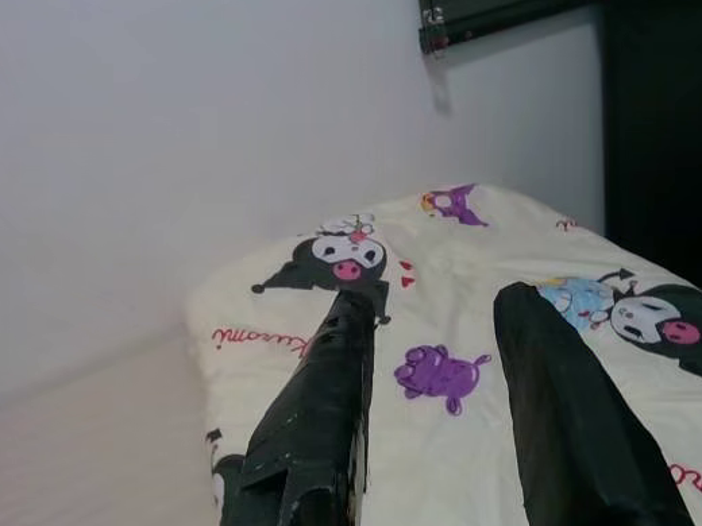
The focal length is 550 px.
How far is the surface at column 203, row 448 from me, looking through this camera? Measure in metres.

0.679 m

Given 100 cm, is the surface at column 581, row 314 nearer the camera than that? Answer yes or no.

yes

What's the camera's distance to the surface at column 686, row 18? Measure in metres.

0.863 m

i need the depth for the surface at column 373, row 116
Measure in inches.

36.8 in

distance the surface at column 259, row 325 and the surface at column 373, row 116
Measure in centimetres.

41.0 cm

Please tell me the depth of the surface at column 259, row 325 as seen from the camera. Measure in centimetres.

75.9 cm

